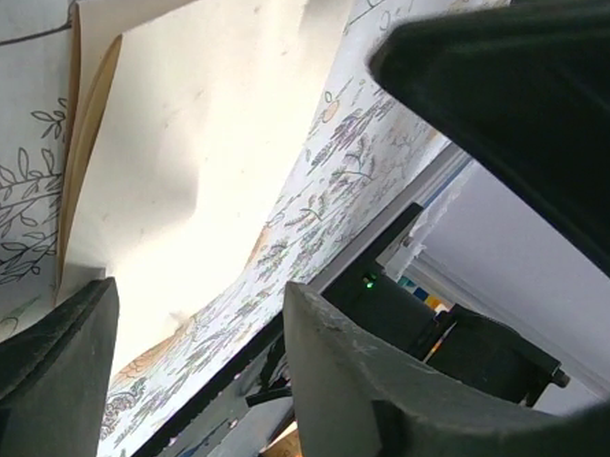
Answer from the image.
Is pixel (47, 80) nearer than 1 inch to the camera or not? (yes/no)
No
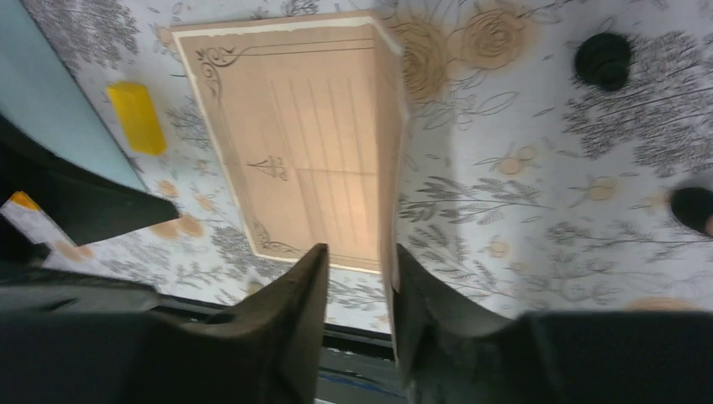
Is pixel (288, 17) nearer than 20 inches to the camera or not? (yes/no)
Yes
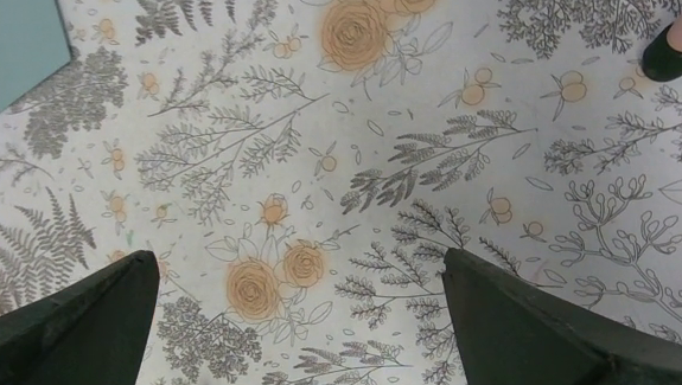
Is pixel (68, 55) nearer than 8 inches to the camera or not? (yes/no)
No
